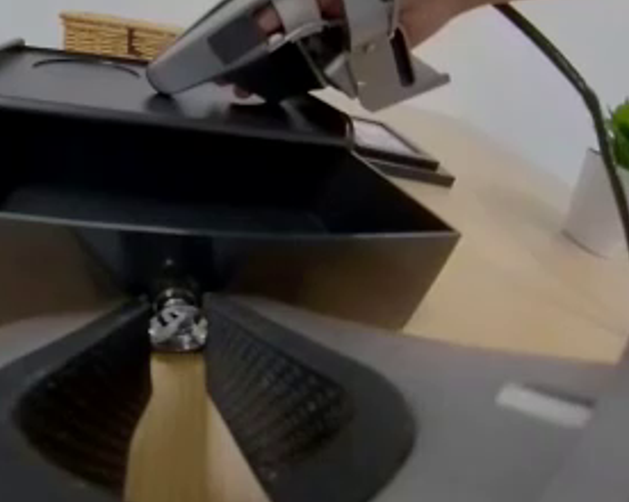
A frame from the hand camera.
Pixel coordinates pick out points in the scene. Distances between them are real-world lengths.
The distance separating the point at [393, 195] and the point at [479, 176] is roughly 400 millimeters.
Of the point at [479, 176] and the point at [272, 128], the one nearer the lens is the point at [272, 128].
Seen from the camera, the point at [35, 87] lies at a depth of 123 millimeters.
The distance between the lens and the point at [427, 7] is 177 millimeters.
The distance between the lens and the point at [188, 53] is 156 millimeters.
